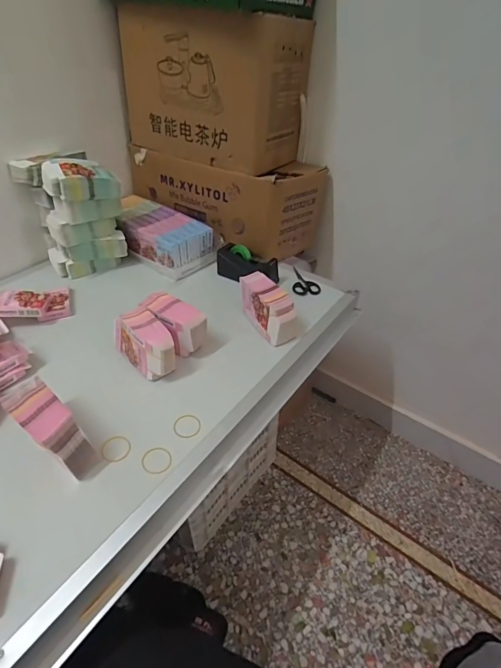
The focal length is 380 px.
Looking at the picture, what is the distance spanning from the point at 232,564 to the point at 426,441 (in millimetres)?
839

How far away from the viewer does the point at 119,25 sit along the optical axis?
3.020 feet

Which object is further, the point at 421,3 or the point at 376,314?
the point at 376,314

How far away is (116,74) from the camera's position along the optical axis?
3.284 ft

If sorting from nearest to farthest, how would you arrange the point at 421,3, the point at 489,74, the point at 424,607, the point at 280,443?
the point at 489,74 → the point at 421,3 → the point at 424,607 → the point at 280,443

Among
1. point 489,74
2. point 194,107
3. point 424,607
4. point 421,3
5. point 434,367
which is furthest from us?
point 434,367

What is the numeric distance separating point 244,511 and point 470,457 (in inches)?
32.61

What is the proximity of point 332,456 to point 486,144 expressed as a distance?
3.707ft

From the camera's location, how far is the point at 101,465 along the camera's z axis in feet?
1.890

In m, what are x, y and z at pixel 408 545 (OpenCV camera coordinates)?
(0.485, 0.646, 1.170)

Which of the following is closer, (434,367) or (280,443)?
(434,367)

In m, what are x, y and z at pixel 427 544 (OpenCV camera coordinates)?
(0.548, 0.653, 1.185)

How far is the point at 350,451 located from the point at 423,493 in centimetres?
27.2

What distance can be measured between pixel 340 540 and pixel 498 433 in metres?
0.636

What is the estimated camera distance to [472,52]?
0.535 m

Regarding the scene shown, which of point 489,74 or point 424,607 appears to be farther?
point 424,607

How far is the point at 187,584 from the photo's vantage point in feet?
3.430

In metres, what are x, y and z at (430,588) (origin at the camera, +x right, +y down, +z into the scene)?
(0.512, 0.725, 1.089)

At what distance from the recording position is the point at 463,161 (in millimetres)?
584

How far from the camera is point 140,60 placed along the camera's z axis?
0.939 m

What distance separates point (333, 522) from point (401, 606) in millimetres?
269

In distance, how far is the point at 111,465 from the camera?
1.890 feet

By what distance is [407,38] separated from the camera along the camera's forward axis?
0.657 meters
